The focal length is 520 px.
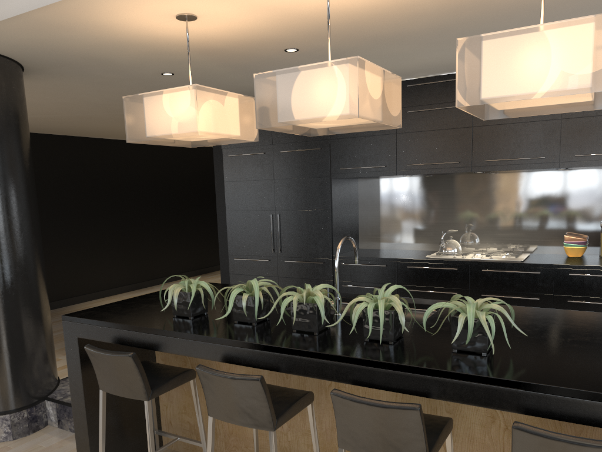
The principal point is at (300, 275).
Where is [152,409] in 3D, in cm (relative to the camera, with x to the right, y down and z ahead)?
(-93, 84, 326)

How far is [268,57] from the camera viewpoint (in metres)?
3.91

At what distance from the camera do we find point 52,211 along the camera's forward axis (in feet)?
26.8

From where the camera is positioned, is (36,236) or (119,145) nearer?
(36,236)

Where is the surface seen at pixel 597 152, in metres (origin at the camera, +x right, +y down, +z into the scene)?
(2.40, -1.00, 4.21)

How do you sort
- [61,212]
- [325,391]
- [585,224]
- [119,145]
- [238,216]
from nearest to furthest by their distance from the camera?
[325,391] < [585,224] < [238,216] < [61,212] < [119,145]

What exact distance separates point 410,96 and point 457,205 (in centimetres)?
129

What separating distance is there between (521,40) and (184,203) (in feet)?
30.9

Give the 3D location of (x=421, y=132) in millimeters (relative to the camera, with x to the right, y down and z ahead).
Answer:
(1139, -1348, 4895)

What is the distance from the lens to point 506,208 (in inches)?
208

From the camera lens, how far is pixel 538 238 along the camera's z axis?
5165 mm

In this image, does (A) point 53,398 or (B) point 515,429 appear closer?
(B) point 515,429

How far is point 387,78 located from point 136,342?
1.85 metres

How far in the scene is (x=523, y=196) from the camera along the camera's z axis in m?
5.17

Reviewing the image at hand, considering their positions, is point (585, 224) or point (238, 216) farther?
point (238, 216)

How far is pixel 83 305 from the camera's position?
28.0 ft

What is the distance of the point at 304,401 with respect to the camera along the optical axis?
8.38ft

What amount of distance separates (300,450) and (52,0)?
2.78m

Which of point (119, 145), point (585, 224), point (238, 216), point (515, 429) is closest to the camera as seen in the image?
point (515, 429)

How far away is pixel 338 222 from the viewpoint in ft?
18.5

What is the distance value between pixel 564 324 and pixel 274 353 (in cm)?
138

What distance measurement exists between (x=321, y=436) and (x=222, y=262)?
3.76 meters

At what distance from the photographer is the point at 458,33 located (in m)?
3.47
